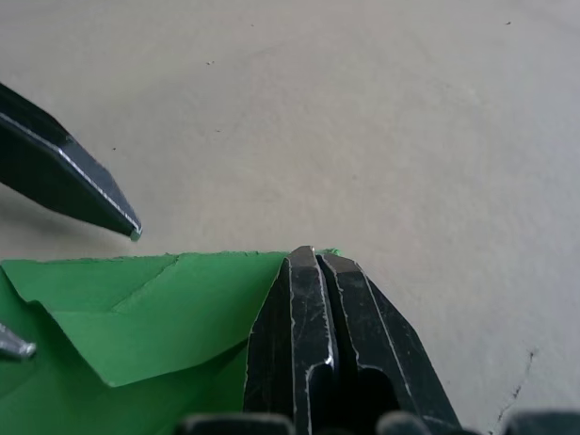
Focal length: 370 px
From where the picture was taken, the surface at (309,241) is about 4.4 in away.
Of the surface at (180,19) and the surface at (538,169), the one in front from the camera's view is the surface at (538,169).
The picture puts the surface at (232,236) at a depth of 4.5 in.
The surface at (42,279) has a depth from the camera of 4.2 in.
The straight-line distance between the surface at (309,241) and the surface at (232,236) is 0.9 in.
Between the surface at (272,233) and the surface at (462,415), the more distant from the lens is the surface at (272,233).
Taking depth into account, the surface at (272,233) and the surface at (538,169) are 3.6 in apart.
